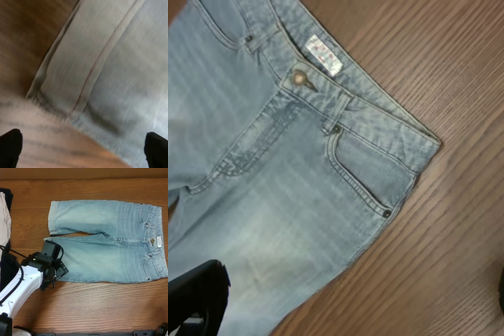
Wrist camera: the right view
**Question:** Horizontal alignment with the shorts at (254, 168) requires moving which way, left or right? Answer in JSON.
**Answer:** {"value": "left"}

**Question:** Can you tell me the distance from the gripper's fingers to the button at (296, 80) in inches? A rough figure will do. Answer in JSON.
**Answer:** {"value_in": 12}

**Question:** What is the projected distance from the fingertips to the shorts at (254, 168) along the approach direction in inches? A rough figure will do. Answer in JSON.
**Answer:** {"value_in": 11}

